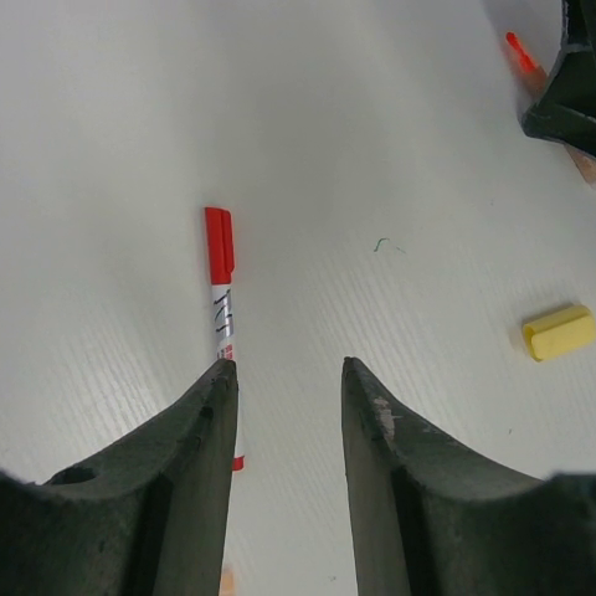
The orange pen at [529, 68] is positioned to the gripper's right.
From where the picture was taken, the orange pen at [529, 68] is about 31.1 cm away.
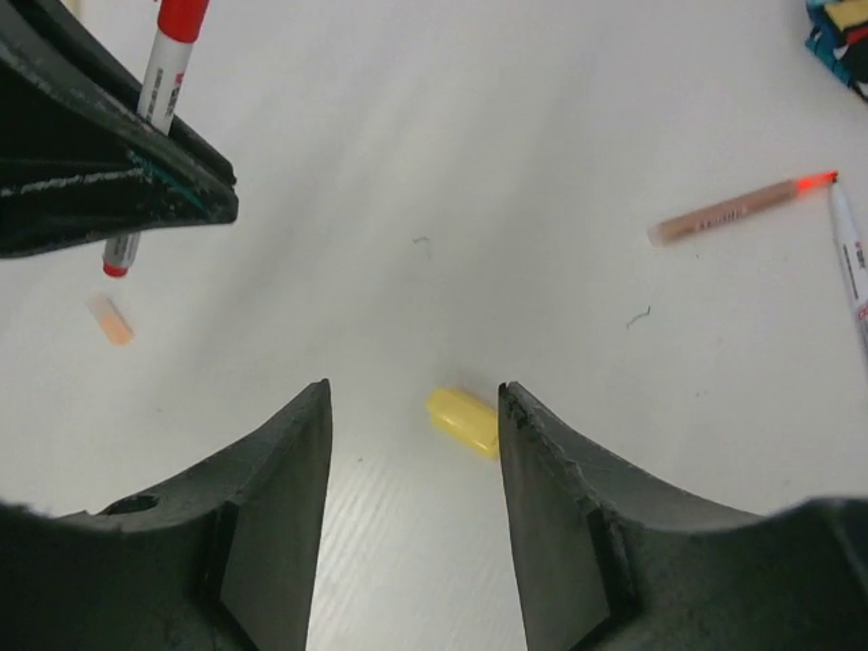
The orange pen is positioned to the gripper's right.
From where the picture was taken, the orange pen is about 32.1 cm away.
